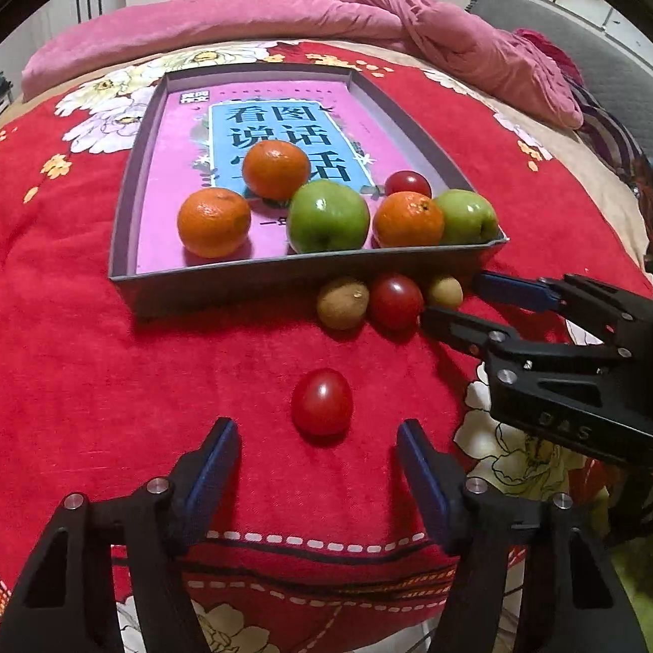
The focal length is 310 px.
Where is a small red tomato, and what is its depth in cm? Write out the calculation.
Pixel: (322, 402)
Endpoints: (320, 368), (323, 440)
Span in the image = √((323 - 320)² + (440 - 368)²) = 72 px
True span ≈ 3.1 cm
Distance = focal length · true span / span in the image = 310 · 3.1 / 72 = 13.3 cm
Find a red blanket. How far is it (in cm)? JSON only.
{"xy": [76, 352], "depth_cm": 12.3}
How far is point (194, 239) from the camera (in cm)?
13.5
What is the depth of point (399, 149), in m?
0.24
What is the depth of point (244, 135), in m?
0.21
